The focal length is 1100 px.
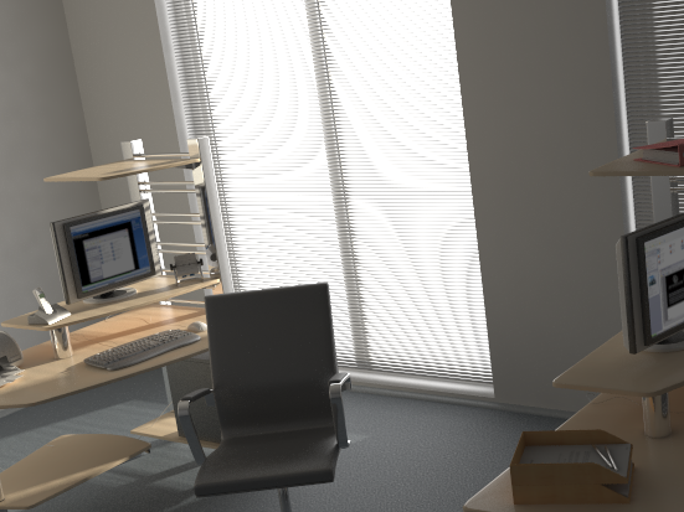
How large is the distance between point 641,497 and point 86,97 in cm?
504

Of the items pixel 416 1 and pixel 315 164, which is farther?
pixel 315 164

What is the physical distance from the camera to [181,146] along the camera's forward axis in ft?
21.6

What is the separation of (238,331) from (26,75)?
3117 mm

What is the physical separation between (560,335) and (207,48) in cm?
262

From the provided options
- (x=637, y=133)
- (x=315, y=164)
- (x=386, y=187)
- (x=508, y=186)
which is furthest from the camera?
(x=315, y=164)

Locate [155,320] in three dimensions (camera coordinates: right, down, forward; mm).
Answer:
(-884, 309, 5388)

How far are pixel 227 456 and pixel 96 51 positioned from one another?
140 inches

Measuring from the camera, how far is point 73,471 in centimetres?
486

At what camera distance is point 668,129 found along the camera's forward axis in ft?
12.4

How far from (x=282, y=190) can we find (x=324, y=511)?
213 cm

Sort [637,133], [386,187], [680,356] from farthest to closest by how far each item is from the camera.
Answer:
[386,187]
[637,133]
[680,356]

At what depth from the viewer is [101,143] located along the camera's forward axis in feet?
23.0

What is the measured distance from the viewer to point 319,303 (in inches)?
169

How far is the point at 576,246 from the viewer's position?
5078mm

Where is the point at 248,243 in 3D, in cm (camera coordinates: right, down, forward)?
(-54, -7, 654)

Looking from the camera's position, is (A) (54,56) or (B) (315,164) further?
(A) (54,56)

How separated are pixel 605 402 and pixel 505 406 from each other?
6.74ft

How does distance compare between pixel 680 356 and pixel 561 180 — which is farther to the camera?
pixel 561 180

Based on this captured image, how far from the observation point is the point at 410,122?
5.57m

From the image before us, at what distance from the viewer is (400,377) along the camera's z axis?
6134 mm

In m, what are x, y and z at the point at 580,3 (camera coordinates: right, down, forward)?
(1.05, -1.11, 4.76)

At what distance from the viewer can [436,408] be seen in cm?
573
